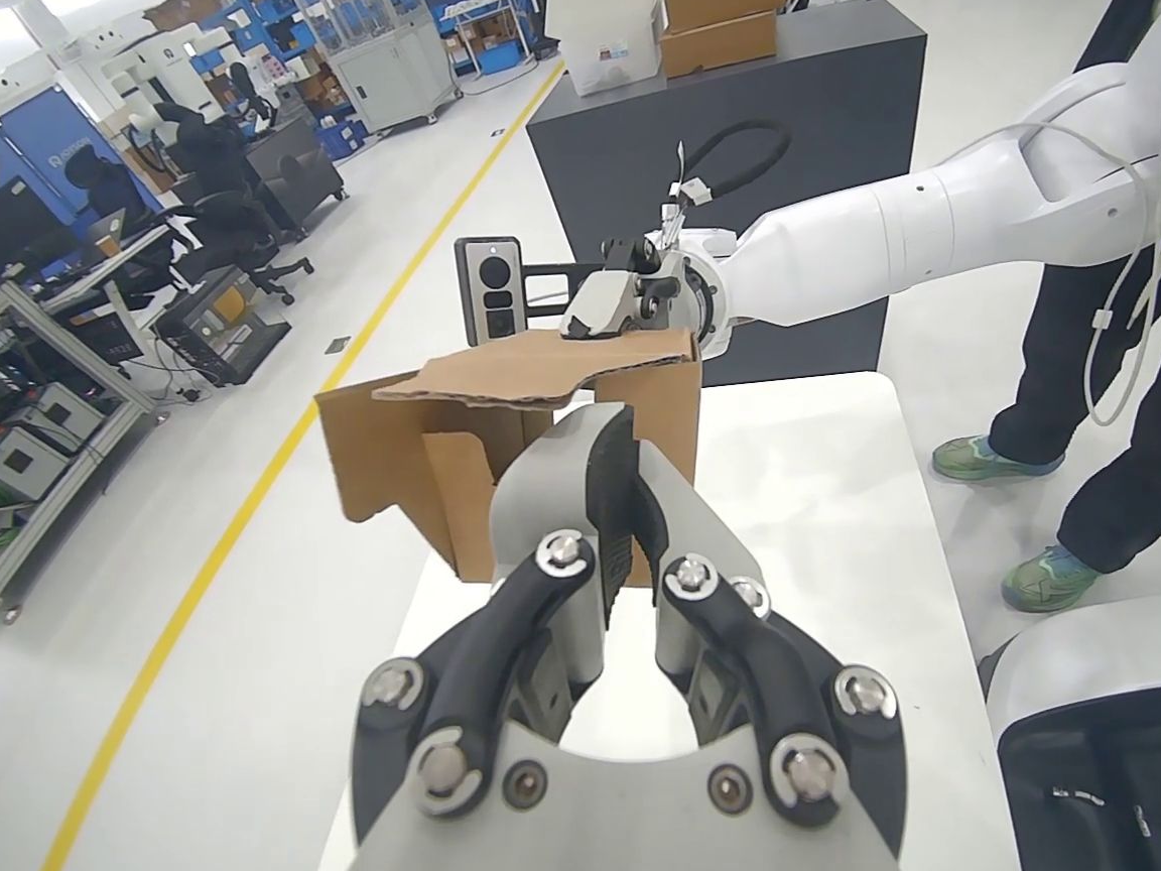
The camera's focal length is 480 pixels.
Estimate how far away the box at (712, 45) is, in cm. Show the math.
True size ~ 20.9 cm
Endpoints: (661, 56), (775, 32)
Size in pixels = sqrt((775 - 661)**2 + (56 - 32)**2) = 116 px
Depth = focal length * true size / size in pixels = 480 * 20.9 / 116 = 86.5 cm
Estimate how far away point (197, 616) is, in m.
1.55
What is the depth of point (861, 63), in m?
0.79
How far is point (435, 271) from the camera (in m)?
2.63
